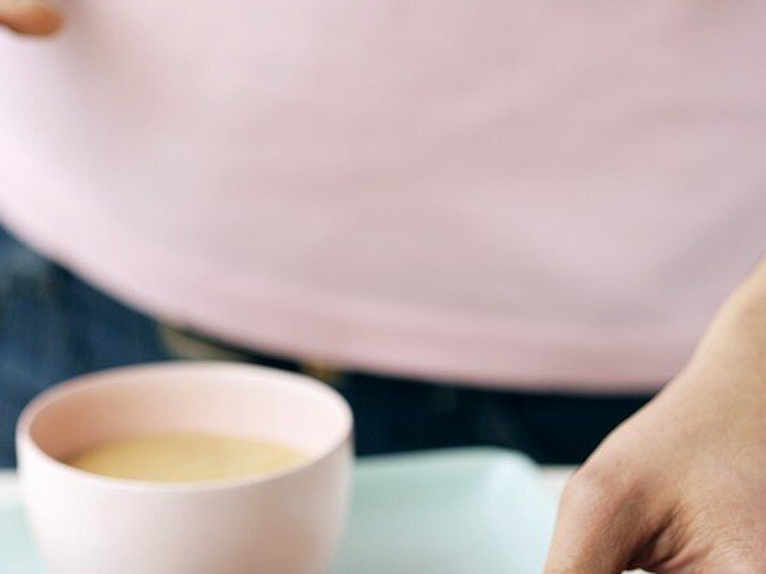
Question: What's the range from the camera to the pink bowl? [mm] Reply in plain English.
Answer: Estimated at 840 mm.

